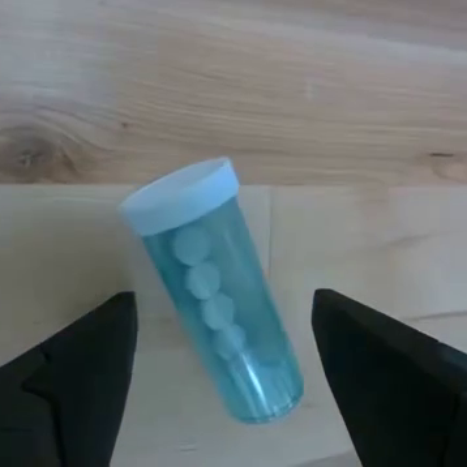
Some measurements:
the light-blue vial located at (183, 213) up/down from approach axis (gripper frame) (metres): 0.028 up
the light-blue vial located at (183, 213) left or right of hand: left
